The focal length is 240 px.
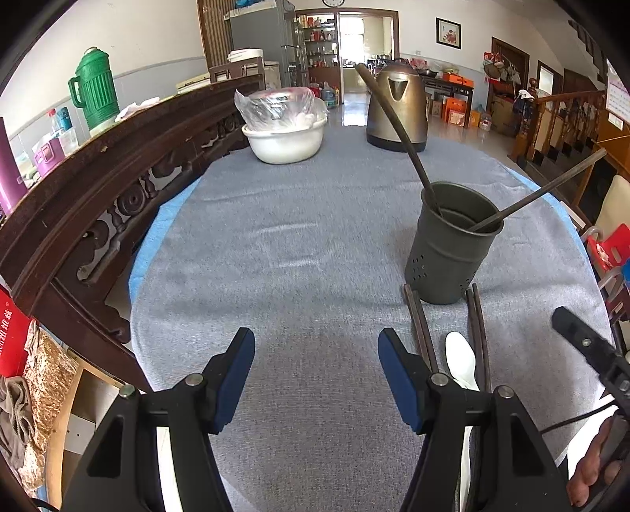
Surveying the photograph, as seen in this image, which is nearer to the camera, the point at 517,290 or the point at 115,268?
the point at 517,290

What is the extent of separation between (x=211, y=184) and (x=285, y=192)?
17.0cm

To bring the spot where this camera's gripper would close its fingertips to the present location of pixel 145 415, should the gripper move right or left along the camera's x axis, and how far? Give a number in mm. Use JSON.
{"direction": "left", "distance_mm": 58}

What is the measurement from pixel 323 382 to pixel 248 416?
0.070m

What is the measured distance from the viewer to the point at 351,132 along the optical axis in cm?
59.2

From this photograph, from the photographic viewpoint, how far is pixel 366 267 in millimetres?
268

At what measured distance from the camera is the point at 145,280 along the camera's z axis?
27.3cm

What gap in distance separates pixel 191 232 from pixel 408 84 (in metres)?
0.524

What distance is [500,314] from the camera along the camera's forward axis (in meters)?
0.208

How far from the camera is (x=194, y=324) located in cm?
23.0

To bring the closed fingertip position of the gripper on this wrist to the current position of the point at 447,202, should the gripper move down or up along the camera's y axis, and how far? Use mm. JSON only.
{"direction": "up", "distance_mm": 103}

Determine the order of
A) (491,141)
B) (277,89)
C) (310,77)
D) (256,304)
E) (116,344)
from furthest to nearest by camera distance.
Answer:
(310,77)
(491,141)
(277,89)
(116,344)
(256,304)

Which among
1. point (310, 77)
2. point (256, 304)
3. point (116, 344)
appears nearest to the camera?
point (256, 304)

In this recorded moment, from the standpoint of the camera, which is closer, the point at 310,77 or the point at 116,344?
the point at 116,344

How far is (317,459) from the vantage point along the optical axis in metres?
0.145

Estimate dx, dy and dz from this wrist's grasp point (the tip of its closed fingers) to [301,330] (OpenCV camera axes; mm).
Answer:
(-12, 21, 92)

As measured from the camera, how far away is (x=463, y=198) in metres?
0.199

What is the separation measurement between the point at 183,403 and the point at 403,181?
438 mm

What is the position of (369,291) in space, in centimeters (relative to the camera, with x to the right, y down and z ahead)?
(5.8, 2.1, 24.6)

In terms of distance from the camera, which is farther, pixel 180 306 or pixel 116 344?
pixel 116 344

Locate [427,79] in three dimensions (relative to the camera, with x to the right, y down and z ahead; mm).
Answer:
(1764, -2970, 2554)

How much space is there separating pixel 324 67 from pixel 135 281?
14.915 feet

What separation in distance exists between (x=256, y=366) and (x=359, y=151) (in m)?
0.482

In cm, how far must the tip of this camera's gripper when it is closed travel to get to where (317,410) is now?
8.9

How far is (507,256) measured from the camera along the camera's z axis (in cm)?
26.2

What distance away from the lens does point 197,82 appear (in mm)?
1147

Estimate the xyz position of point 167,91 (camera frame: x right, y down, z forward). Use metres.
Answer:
(-1.129, -1.387, 1.216)
